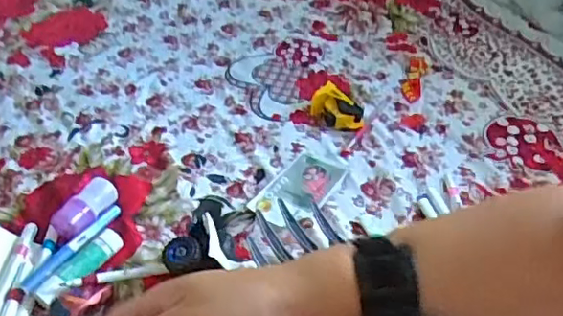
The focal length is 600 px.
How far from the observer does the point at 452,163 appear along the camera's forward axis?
2.393 feet

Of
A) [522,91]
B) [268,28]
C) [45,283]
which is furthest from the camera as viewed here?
[268,28]

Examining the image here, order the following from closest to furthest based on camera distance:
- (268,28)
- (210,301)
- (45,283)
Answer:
(210,301) → (45,283) → (268,28)

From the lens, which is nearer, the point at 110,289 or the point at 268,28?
the point at 110,289

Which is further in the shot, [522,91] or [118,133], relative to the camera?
[522,91]

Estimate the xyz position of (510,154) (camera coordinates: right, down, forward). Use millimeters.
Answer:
(293, -4, 758)

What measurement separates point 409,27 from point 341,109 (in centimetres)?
31.0

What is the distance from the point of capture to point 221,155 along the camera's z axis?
734mm

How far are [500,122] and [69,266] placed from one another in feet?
1.890

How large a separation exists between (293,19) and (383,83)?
24.2 centimetres

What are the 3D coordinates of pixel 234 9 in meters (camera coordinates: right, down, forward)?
(-0.082, -0.258, 1.055)

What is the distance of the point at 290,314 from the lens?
34.4 cm

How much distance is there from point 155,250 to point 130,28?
1.621 feet

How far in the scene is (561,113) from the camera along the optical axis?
83.0 centimetres

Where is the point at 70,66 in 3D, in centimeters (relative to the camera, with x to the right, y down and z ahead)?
(-30.7, -13.2, 88.7)

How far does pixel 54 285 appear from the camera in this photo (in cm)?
56.1

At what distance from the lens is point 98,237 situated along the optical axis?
60.3 centimetres

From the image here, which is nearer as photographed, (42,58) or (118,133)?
(118,133)

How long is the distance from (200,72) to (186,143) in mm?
175

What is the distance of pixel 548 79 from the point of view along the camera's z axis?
0.893 metres

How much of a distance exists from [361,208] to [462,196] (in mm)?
123

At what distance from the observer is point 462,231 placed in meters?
0.363

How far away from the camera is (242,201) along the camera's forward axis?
0.671m
